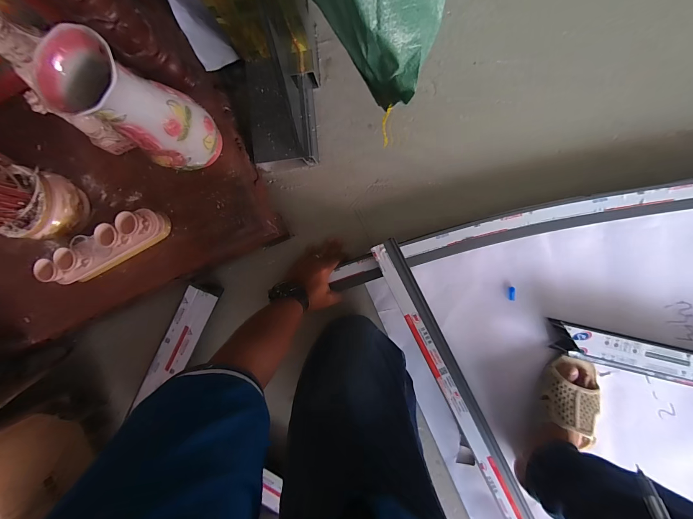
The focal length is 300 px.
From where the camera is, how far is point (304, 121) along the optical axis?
0.60m

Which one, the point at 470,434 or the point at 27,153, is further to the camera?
the point at 27,153

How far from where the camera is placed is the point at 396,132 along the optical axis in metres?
0.63

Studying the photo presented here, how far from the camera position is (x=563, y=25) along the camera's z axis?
0.60 meters

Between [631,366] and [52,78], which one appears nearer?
[52,78]

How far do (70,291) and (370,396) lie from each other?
0.71m

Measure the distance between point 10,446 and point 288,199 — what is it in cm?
67.5

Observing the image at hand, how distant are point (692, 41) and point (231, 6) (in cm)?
84.1

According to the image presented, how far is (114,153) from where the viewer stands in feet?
1.92

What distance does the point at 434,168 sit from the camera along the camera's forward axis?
627 millimetres

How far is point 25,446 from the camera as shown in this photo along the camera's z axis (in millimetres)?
556

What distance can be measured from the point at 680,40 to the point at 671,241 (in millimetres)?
382

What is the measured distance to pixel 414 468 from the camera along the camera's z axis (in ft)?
1.42

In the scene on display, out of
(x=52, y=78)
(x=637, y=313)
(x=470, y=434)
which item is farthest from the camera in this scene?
(x=637, y=313)

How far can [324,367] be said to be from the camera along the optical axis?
1.661 feet

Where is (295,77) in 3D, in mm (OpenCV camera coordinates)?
(-102, -363, 606)

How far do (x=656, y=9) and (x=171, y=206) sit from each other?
98.4 centimetres

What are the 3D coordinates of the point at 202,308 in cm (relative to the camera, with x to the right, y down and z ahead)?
(-31.1, 10.6, 65.6)

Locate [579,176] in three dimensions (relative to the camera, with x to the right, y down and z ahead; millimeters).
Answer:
(468, -166, 609)

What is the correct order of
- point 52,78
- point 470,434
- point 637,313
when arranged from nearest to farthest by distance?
point 52,78 → point 470,434 → point 637,313

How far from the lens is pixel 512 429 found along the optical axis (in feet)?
2.01

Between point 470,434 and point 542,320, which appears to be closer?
point 470,434

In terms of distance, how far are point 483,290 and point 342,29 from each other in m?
0.52
